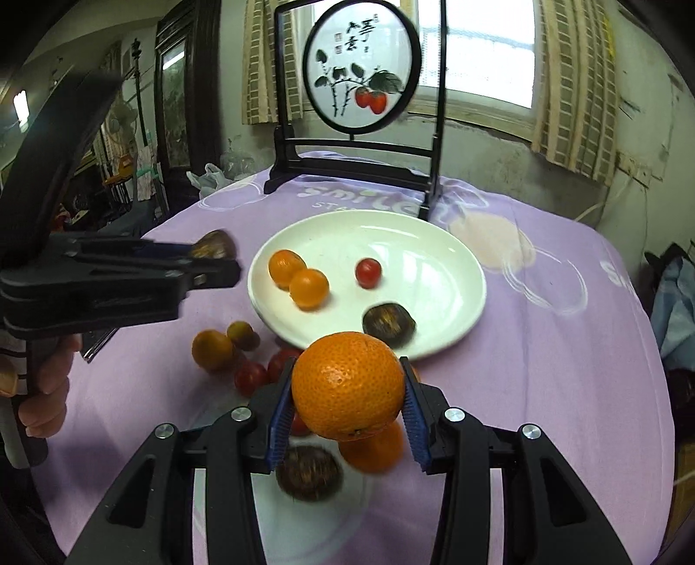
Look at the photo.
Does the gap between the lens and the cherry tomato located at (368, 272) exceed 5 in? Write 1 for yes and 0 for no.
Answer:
1
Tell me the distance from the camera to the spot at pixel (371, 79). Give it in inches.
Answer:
13.8
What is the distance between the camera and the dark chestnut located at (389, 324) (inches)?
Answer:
8.6
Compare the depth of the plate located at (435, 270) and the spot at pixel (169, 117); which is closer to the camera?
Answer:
plate located at (435, 270)
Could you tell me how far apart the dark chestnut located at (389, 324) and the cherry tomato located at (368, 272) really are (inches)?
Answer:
3.1
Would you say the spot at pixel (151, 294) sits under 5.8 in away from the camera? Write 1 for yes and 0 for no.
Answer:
1
